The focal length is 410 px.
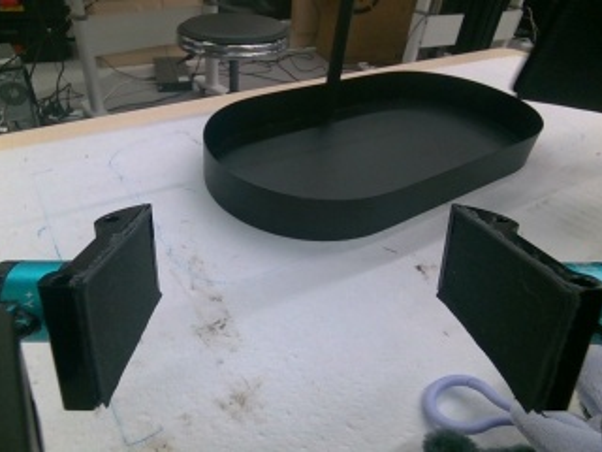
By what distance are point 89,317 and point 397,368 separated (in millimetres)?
148

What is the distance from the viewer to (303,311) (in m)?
0.20

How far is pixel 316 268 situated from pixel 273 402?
0.269ft

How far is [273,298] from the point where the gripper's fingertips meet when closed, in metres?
0.10

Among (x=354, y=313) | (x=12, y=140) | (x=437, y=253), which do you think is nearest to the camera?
(x=354, y=313)

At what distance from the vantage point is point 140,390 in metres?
0.16

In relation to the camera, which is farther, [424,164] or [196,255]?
[424,164]

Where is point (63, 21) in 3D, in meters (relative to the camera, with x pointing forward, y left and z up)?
(2.029, 1.251, 1.076)

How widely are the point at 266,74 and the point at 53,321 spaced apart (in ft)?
7.95

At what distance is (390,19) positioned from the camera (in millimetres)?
2491

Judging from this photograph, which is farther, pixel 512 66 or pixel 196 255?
pixel 512 66

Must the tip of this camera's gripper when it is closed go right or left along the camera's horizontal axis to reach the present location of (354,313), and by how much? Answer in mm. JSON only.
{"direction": "right", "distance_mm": 27}

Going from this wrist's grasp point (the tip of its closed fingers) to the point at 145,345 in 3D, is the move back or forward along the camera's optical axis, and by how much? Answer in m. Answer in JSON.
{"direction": "forward", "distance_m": 0.062}

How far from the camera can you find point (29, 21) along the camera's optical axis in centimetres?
196.8

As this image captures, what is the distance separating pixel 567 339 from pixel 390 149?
29.0cm

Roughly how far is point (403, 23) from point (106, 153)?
260.7 centimetres

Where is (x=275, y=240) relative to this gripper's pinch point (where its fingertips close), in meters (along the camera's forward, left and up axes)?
(0.129, 0.015, -0.001)

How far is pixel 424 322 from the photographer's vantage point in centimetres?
20.6

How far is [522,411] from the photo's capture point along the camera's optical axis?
0.17 m

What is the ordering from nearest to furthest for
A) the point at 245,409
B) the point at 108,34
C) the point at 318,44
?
the point at 245,409, the point at 108,34, the point at 318,44

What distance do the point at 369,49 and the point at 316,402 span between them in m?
2.72

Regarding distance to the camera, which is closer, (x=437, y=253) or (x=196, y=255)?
(x=196, y=255)

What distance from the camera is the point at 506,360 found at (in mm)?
89

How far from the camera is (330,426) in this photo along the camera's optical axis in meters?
0.16

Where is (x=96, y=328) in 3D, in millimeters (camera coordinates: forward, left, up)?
(70, 36, -18)

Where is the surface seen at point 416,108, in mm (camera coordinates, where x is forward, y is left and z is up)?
(427, -117, 120)

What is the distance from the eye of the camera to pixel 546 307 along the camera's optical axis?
7.7 centimetres
